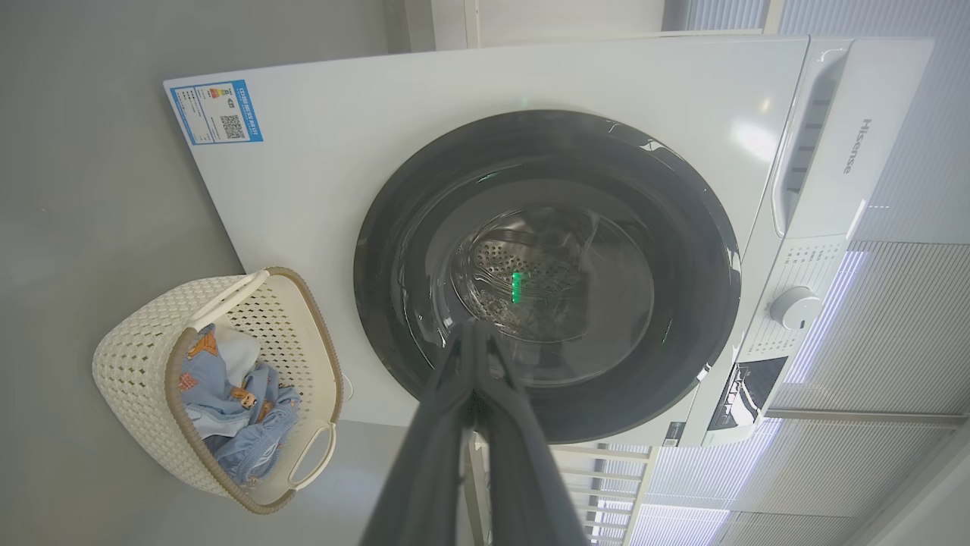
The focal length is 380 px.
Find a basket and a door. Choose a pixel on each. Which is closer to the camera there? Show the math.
Basket: pixel (137, 341), depth ≈ 36.3 cm
Door: pixel (379, 266), depth ≈ 46.7 cm
Depths: 36.3 < 46.7
Closer: basket
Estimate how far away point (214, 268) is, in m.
0.52
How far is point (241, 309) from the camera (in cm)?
53.1
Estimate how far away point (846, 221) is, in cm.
38.6
